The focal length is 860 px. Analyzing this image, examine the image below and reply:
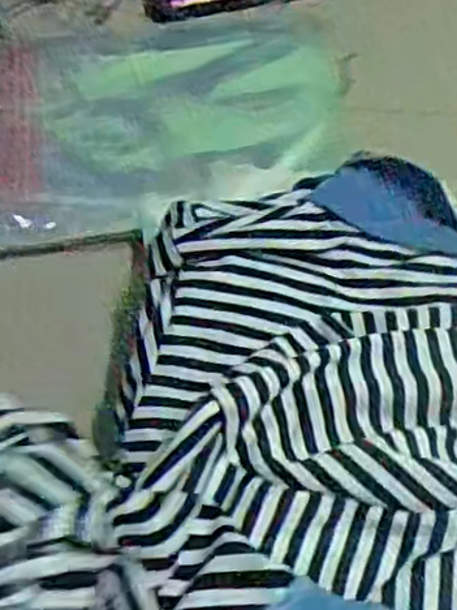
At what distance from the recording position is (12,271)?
2.119 ft

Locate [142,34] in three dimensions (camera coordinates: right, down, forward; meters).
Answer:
(-0.072, -0.231, 0.747)

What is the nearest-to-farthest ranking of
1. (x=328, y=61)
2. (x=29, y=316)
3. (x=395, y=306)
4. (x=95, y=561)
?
(x=95, y=561), (x=395, y=306), (x=29, y=316), (x=328, y=61)

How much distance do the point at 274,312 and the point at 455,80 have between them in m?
0.722

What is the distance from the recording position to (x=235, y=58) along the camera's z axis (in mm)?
731

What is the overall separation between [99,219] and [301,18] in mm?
260

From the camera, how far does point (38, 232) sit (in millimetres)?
649

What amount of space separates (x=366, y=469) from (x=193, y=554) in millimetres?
105

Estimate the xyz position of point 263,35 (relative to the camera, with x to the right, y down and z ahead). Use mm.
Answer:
(31, -231, 739)

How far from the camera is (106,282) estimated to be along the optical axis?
0.643 meters

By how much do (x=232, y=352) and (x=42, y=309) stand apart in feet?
0.589

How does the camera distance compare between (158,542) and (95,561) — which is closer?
(95,561)

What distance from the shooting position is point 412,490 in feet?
1.392

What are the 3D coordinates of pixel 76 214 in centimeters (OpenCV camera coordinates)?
(-11.2, -6.7, 65.4)

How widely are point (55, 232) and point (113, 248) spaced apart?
44 millimetres

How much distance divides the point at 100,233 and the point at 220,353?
0.577ft

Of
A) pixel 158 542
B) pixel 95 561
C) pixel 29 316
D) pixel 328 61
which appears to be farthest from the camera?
pixel 328 61

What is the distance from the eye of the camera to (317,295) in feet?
1.785

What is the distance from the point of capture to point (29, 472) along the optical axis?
0.315 meters

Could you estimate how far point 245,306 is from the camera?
1.763ft

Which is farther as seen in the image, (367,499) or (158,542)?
(367,499)

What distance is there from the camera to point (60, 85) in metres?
0.736

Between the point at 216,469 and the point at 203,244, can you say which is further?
the point at 203,244
